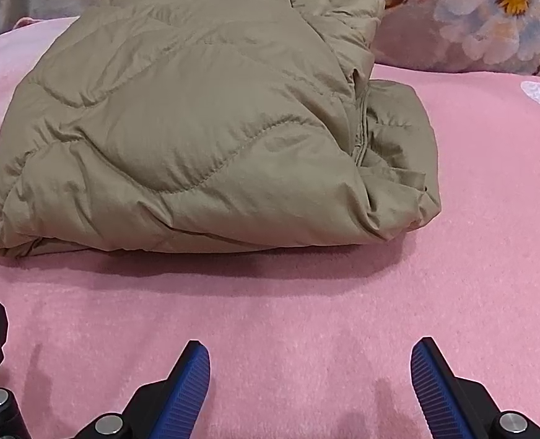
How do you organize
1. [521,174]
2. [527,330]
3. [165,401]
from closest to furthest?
[165,401], [527,330], [521,174]

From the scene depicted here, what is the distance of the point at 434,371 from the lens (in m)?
0.091

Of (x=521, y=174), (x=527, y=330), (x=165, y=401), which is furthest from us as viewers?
(x=521, y=174)

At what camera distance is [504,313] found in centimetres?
16.5

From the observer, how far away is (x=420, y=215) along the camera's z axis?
0.166 m

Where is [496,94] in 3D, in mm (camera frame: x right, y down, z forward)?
(301, -177, 435)

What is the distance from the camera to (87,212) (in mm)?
165

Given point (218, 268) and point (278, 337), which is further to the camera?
point (218, 268)

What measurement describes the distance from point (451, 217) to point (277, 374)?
15.7 centimetres

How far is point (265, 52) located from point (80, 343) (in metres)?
0.170

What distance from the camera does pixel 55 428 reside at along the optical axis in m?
0.122

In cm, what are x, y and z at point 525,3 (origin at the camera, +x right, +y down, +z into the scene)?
(37.0, -34.1, 41.6)

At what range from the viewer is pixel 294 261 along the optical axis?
0.648ft

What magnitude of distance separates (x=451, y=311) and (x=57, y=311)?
0.198 metres

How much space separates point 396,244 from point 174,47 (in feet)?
0.552

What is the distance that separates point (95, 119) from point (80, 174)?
3.0 centimetres

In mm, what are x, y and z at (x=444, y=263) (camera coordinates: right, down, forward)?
(96, 23, 195)

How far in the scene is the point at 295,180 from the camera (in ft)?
0.513

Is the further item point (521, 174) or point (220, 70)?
point (521, 174)

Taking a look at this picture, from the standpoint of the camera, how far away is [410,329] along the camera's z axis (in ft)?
0.529

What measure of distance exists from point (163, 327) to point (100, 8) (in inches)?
10.38

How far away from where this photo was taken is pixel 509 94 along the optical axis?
45.1 cm

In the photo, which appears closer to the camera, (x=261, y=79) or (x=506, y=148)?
(x=261, y=79)
